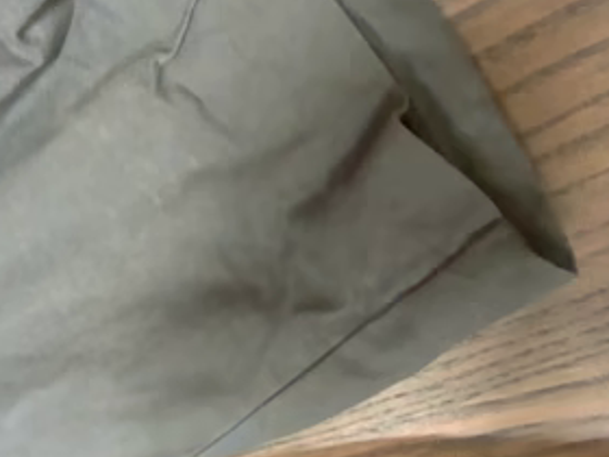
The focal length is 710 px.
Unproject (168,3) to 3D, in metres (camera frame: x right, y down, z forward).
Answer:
(-0.036, -0.059, 0.182)

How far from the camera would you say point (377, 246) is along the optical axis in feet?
0.641

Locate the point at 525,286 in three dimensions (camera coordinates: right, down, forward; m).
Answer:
(0.060, 0.016, 0.193)

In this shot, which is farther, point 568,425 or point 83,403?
point 83,403

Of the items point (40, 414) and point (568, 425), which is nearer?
point (568, 425)

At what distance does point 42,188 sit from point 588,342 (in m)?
0.161

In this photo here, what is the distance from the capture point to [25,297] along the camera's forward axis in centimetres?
21.7

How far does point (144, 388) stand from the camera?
221 mm

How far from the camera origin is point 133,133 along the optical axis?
19.5cm

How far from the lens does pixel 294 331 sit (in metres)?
0.207

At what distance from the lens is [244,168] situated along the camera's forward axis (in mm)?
194

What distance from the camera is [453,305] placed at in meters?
0.198

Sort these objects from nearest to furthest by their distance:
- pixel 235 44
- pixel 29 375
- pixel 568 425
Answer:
pixel 235 44 < pixel 568 425 < pixel 29 375

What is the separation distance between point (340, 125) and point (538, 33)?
0.177 ft

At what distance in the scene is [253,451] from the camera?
22.3 cm

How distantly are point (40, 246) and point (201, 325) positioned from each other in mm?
54

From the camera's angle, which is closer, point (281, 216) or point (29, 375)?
point (281, 216)

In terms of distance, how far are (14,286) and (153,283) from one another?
0.045m

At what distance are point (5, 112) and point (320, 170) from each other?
0.301 ft

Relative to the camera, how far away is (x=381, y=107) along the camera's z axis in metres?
0.183

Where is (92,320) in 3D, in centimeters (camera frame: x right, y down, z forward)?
(-6.5, 2.8, 21.6)

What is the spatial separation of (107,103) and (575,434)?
162mm

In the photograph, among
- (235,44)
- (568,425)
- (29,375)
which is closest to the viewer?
(235,44)
